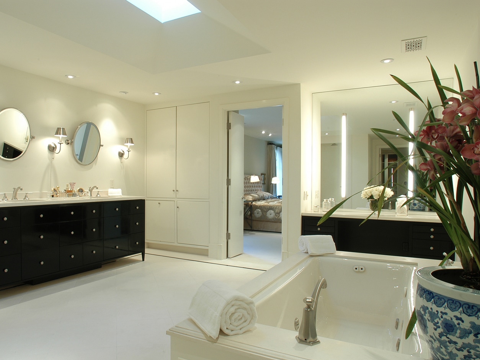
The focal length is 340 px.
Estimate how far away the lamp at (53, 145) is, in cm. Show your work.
Opposite edges: (64, 128), (52, 152)
Physical size ≈ 33.7 cm
Apparent size = √((64 - 52)² + (152 - 128)²) = 27 px
Distance = focal length · physical size / apparent size = 340 · 33.7 / 27 = 424.4 cm
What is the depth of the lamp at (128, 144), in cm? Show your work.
Opposite edges: (129, 137), (122, 158)
Physical size ≈ 31.5 cm
Apparent size = √((129 - 122)² + (158 - 137)²) = 22 px
Distance = focal length · physical size / apparent size = 340 · 31.5 / 22 = 486.8 cm
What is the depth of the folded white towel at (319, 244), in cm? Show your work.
Opposite edges: (298, 246), (335, 245)
Physical size ≈ 31.6 cm
Apparent size = √((335 - 298)² + (246 - 245)²) = 37 px
Distance = focal length · physical size / apparent size = 340 · 31.6 / 37 = 290.4 cm
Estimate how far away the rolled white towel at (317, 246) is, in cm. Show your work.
Opposite edges: (298, 245), (335, 244)
Physical size ≈ 31.3 cm
Apparent size = √((335 - 298)² + (245 - 244)²) = 37 px
Distance = focal length · physical size / apparent size = 340 · 31.3 / 37 = 287.6 cm
